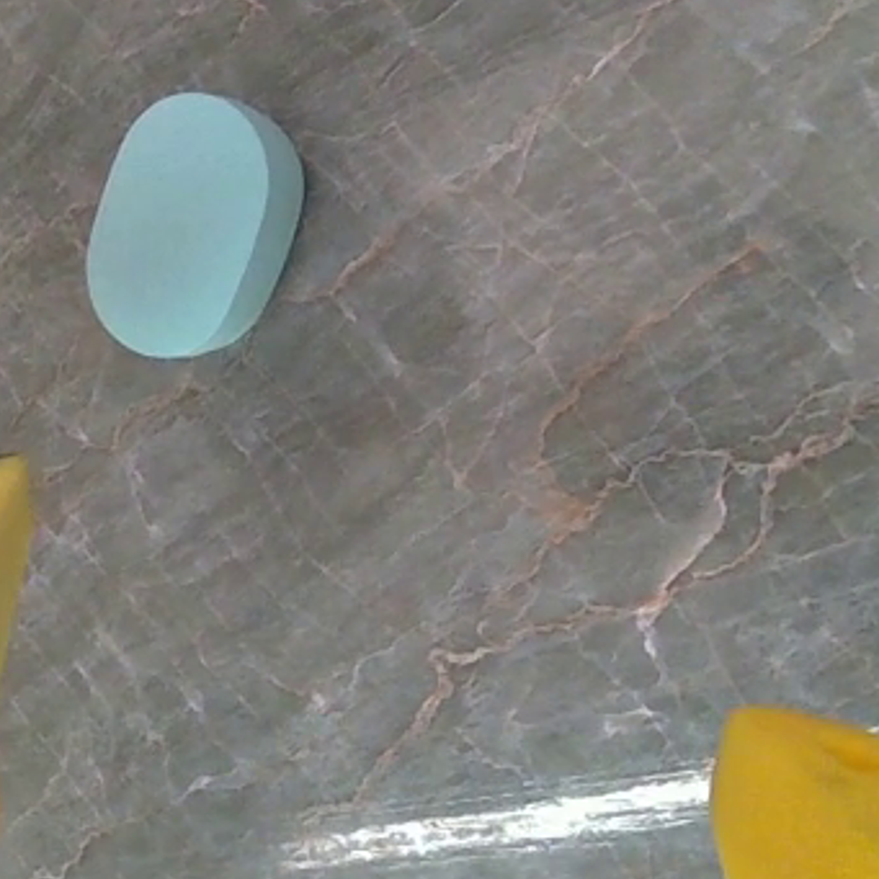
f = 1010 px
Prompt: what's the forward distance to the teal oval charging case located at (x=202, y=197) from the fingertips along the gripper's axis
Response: Something like 5.6 in.

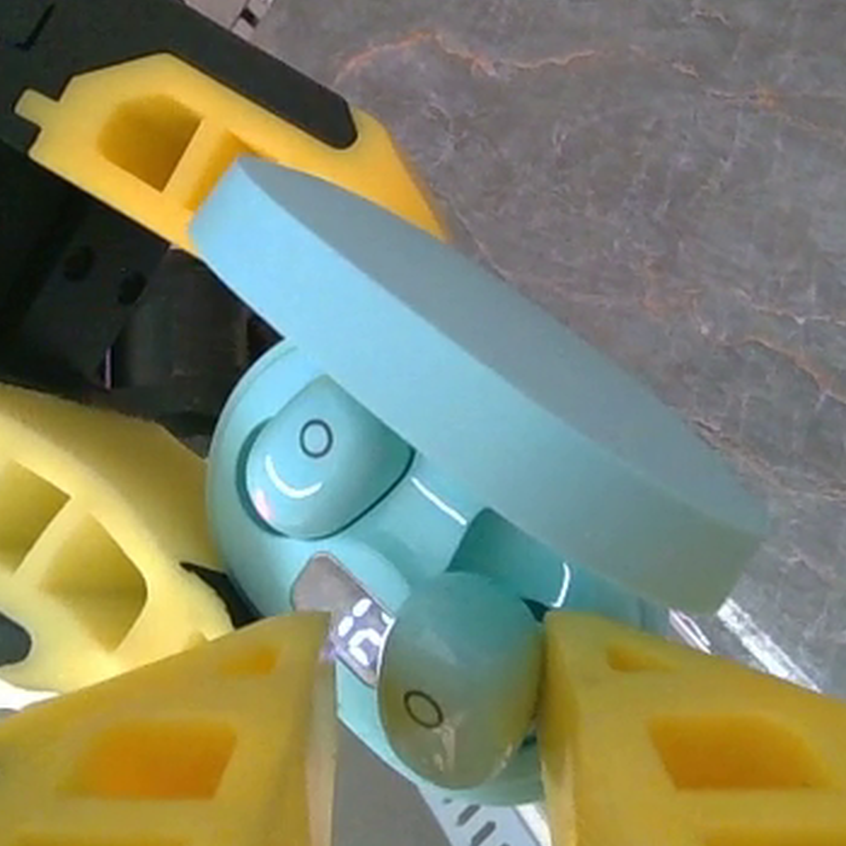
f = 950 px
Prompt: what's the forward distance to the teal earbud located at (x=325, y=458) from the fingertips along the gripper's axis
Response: Something like 0.6 in.

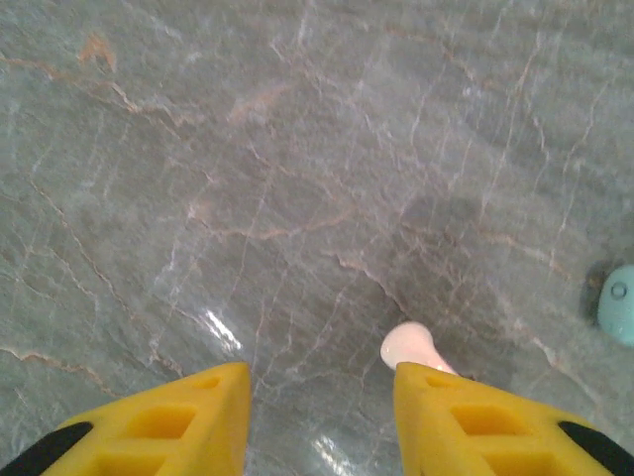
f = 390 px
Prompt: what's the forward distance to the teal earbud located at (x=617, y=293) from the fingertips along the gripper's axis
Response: Something like 0.6 in.

